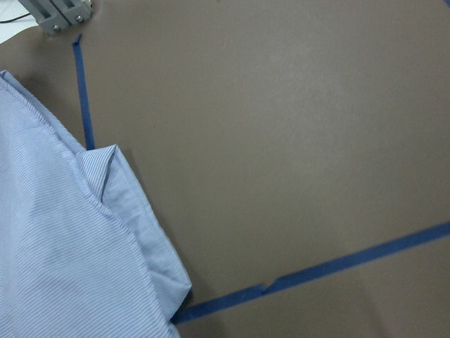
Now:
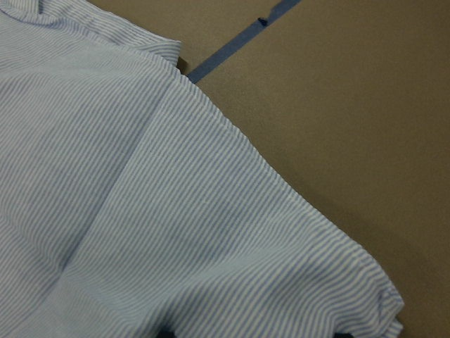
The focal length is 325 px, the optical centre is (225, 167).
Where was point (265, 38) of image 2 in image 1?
[258, 306]
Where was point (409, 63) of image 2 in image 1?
out of view
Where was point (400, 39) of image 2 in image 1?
out of view
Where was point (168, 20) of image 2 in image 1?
[194, 241]
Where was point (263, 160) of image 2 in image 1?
out of view
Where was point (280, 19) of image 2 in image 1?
[276, 294]
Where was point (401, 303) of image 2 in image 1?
out of view
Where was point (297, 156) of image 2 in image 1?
out of view
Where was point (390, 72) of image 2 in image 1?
out of view
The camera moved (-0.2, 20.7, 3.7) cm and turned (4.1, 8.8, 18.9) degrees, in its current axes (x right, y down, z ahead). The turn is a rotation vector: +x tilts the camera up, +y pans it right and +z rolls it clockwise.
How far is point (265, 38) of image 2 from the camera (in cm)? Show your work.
Same point in image 1: (258, 306)
Lens distortion: small
With the camera's turn undone = (258, 306) rotated by (-4.1, -8.8, -18.9) degrees = (257, 321)
Shift in y = 321 − 38 = 283 px
Pixels from centre = 321 − 167 = 154 px
Depth = (focal length × move down − pixels from centre × move ahead) / shift = (325 × 20.7 − 154 × 3.7) / 283 = (6727.5 − 569.8) / 283 = 6157.7 / 283 = 21.8 cm
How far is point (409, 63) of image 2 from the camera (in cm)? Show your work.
Same point in image 1: out of view, so can't triangulate
Depth ≈ 19.1 cm
